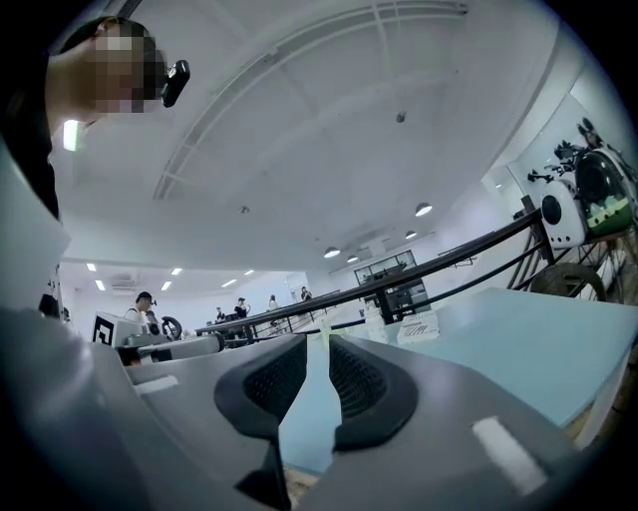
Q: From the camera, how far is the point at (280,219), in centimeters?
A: 421.9 cm.
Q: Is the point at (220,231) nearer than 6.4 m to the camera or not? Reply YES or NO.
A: YES.
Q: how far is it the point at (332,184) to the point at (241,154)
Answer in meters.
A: 2.232 m.
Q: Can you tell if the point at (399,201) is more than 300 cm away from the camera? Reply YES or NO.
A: YES.
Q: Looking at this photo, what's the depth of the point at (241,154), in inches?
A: 84.9 in.
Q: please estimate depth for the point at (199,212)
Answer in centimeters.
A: 271.8 cm.
